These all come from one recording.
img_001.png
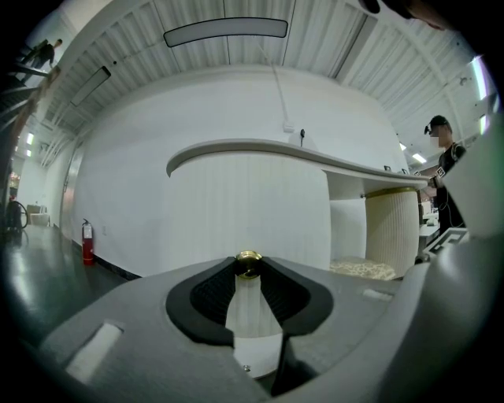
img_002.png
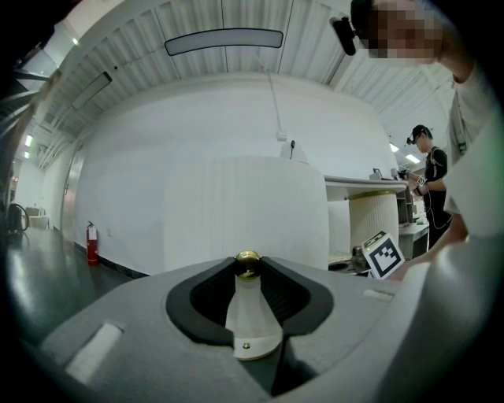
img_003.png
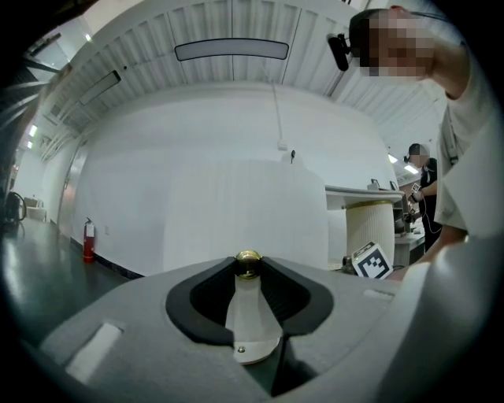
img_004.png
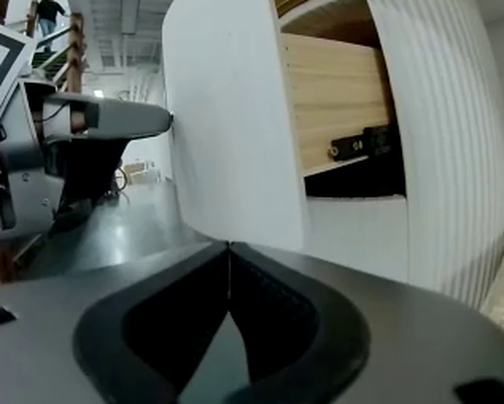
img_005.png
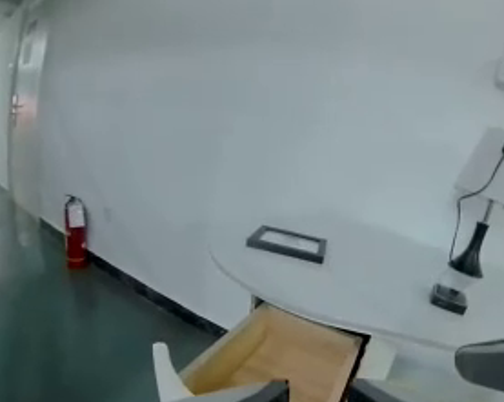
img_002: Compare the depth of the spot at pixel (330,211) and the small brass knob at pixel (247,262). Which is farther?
spot at pixel (330,211)
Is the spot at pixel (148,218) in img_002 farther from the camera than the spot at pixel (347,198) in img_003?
yes
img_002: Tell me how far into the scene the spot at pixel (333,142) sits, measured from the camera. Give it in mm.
1034
